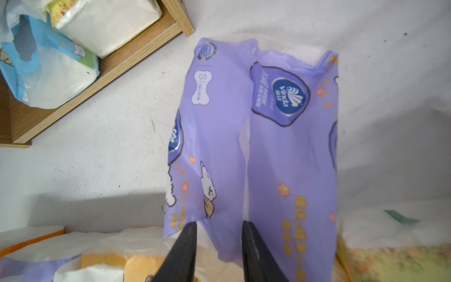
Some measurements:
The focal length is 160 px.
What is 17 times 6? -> 102
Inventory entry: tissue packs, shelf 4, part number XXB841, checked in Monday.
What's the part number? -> XXB841
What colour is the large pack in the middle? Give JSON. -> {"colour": "purple"}
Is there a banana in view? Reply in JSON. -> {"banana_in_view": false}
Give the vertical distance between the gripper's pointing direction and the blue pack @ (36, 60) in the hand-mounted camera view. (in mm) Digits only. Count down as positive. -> -85
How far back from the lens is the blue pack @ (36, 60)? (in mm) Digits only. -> 145
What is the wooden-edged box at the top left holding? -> Plastic packs
